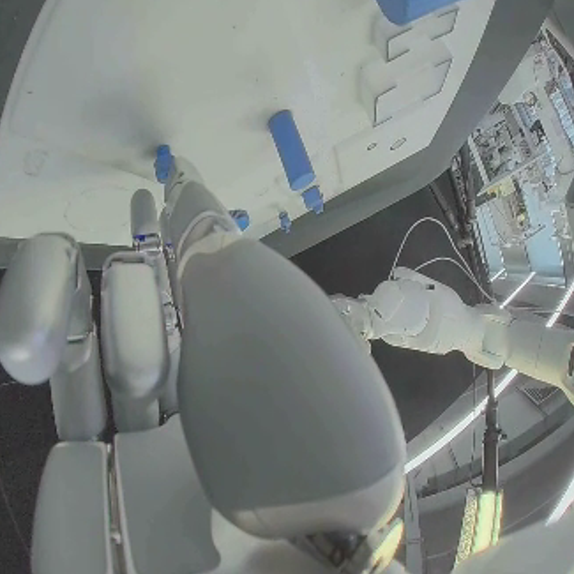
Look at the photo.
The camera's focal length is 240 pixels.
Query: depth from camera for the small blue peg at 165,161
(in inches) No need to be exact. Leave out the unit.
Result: 4
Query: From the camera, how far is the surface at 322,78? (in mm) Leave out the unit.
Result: 128
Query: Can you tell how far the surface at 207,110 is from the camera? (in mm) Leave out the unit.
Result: 109
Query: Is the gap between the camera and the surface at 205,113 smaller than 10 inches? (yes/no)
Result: yes
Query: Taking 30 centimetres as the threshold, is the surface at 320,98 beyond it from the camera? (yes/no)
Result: no
